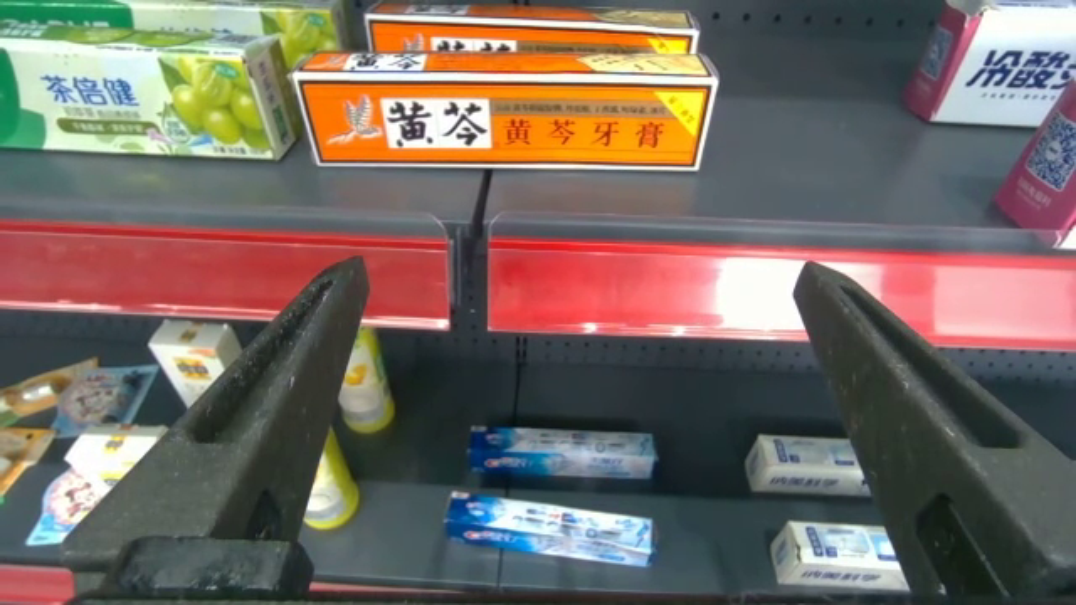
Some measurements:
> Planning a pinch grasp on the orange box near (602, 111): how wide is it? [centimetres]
5.2 cm
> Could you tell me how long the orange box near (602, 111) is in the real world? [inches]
7.4 in
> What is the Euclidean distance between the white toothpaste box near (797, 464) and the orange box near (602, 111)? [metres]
0.482 m
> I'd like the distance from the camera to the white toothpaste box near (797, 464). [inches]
22.8 in
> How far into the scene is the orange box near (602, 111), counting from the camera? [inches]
10.0 in
